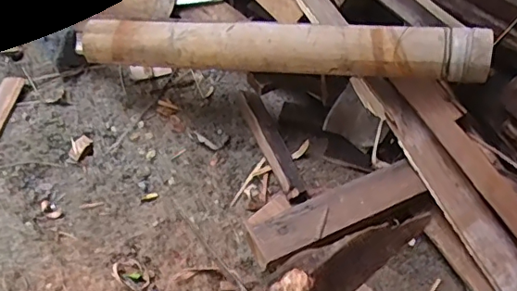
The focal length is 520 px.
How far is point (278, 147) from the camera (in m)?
0.745
